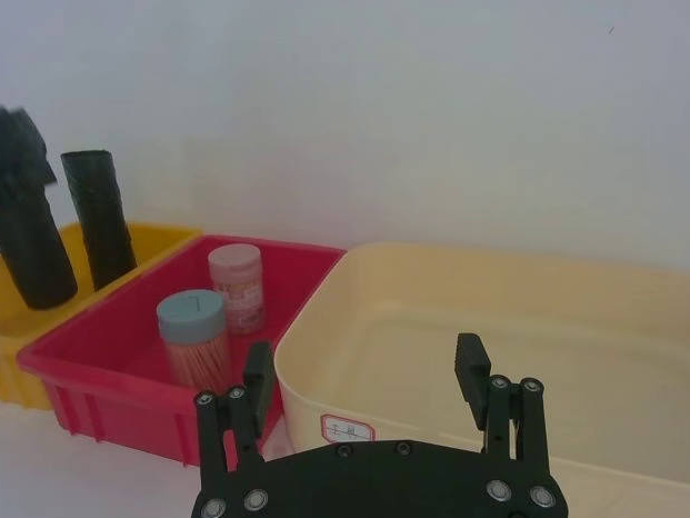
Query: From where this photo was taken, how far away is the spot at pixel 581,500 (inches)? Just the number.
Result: 8.3
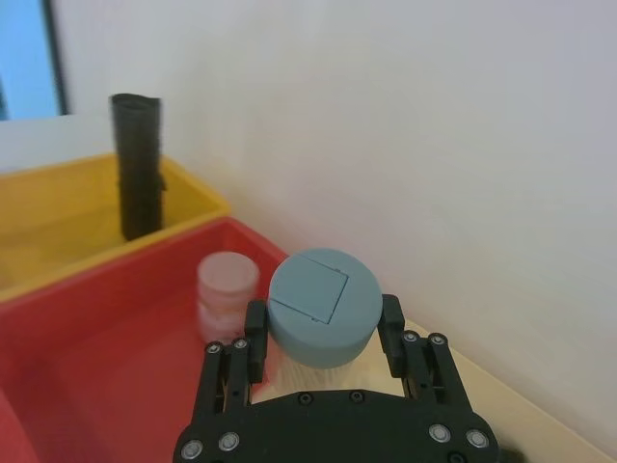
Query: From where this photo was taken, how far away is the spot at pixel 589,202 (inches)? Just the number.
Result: 9.5
